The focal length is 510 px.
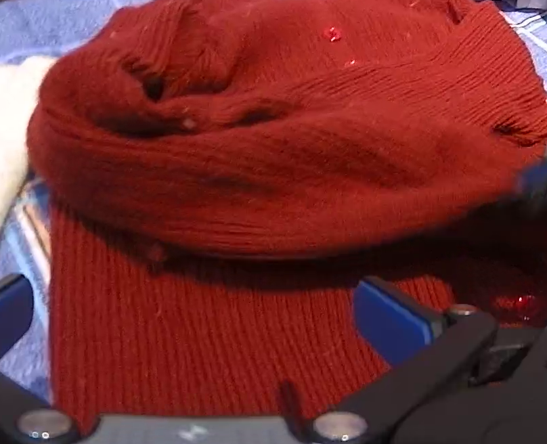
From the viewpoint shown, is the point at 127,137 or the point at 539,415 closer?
the point at 539,415

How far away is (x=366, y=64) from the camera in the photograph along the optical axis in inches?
15.48

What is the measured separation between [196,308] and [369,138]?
0.120 meters

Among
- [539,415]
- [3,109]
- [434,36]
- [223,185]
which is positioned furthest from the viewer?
[434,36]

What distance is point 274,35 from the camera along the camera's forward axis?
0.395 metres

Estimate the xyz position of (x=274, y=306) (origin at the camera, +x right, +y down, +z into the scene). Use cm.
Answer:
(0.1, 4.4, 26.3)

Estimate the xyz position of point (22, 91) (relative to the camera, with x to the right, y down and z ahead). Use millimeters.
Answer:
(-193, -99, 346)

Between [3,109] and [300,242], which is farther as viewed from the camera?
[3,109]

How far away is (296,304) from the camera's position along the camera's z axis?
0.265 m

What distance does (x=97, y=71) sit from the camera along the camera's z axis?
9.63 inches

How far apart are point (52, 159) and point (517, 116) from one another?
360 mm

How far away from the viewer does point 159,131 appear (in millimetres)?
244

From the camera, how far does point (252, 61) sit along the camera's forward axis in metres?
0.366

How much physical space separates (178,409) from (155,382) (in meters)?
0.018

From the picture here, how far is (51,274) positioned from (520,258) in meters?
0.278

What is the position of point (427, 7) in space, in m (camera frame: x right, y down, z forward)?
(0.188, -0.241, 0.533)

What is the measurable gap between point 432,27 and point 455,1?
0.192 feet

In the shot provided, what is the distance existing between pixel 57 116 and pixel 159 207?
0.074 metres

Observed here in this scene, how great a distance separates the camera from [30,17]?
42.4cm

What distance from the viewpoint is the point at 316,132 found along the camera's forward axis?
23.7 cm

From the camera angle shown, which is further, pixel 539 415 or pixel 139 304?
pixel 139 304

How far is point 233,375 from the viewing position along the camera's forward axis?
9.25 inches

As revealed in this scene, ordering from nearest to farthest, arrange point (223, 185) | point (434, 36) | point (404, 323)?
1. point (404, 323)
2. point (223, 185)
3. point (434, 36)
